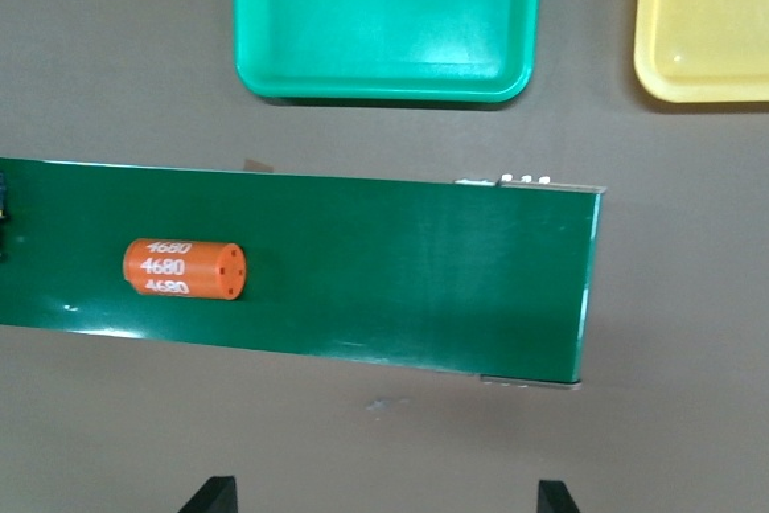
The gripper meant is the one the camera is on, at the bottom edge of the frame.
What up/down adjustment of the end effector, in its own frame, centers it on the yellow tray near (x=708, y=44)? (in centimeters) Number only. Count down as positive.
-24.2
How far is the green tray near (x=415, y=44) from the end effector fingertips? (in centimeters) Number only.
39.7
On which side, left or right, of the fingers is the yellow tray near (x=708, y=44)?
right
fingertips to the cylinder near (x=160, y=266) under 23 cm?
No.
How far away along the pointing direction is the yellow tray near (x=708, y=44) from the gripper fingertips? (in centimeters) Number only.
27.2
